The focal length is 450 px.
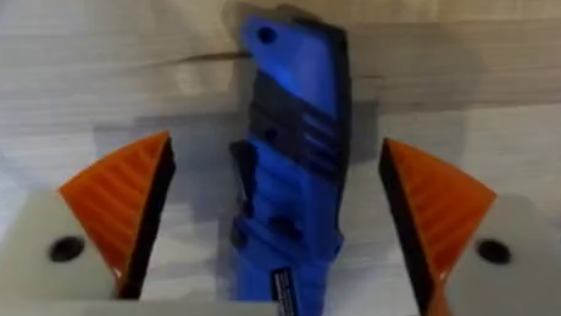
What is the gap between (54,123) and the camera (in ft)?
0.660

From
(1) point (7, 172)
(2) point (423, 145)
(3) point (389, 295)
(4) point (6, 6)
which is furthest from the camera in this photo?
(3) point (389, 295)

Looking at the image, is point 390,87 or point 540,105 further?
point 540,105

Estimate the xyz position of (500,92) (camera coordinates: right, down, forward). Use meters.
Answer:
(0.117, -0.035, 0.238)

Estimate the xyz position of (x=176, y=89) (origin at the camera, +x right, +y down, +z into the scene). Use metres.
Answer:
(-0.049, -0.032, 0.206)

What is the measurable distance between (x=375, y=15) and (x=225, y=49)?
0.073 metres

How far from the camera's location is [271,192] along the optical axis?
196 millimetres

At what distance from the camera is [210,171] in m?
0.225

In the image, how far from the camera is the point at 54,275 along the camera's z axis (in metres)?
0.132

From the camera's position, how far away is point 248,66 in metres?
0.208

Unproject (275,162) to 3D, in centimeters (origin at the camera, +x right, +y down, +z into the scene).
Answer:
(-0.2, 0.2, 19.1)

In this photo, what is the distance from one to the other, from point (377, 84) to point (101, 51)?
13.1 centimetres

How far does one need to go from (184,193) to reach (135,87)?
0.059 m

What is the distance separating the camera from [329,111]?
186mm

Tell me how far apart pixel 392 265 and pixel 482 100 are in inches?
4.28

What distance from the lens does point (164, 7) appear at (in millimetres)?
190

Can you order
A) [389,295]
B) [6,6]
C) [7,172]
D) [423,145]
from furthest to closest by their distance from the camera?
1. [389,295]
2. [423,145]
3. [7,172]
4. [6,6]

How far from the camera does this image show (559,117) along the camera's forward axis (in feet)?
0.826

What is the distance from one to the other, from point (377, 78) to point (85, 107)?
0.459 ft

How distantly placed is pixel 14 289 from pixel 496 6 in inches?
9.18

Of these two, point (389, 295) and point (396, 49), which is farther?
point (389, 295)

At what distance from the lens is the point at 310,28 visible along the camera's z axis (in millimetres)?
177

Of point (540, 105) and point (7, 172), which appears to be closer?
point (7, 172)
